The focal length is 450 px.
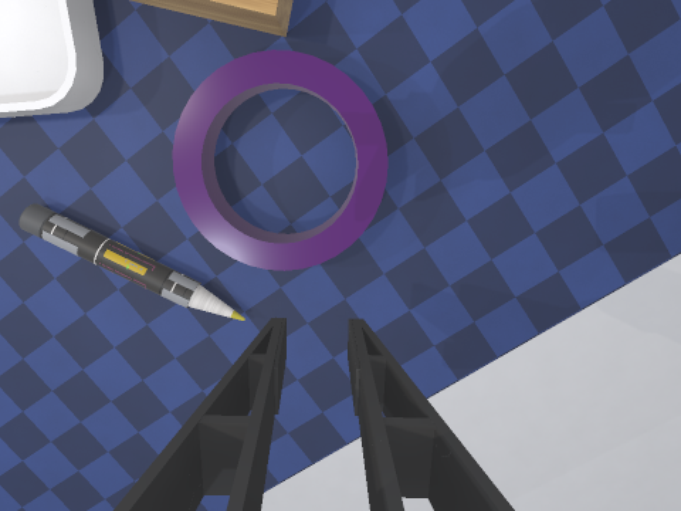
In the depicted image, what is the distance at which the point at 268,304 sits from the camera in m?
0.260

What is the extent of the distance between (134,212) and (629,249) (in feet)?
0.889

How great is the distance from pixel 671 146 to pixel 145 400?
326mm

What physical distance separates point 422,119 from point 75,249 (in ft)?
0.640

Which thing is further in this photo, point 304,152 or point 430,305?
point 430,305

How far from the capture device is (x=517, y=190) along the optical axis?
24.6cm

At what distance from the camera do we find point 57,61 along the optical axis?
0.224 m

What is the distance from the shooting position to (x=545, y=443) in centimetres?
112.0

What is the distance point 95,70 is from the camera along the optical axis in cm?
22.0

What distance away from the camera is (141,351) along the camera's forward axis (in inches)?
10.52

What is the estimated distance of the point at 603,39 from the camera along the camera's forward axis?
22.8 cm

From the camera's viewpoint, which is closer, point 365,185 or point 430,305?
point 365,185

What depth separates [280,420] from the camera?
27.9 cm

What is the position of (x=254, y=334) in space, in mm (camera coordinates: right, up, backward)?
(-51, -47, -265)

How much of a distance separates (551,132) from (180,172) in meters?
0.188

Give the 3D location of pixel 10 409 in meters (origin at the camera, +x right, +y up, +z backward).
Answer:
(-0.210, -0.098, -0.277)
